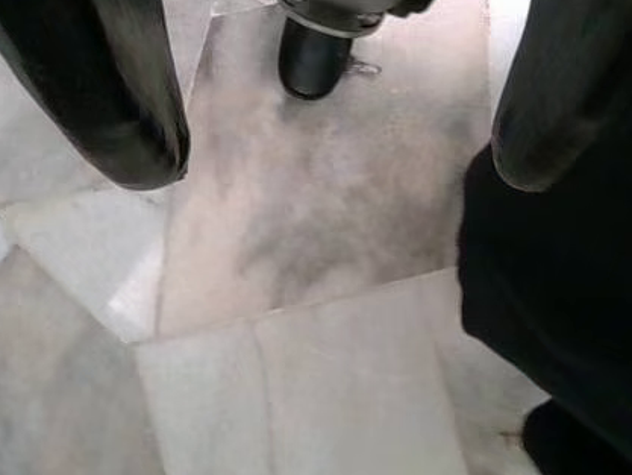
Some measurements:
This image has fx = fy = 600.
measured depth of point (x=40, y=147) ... 63.7 cm
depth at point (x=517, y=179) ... 10.3 cm
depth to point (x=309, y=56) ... 58.0 cm
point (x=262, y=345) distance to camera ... 66.3 cm
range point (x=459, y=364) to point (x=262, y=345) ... 22.0 cm
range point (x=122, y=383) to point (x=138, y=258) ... 13.7 cm
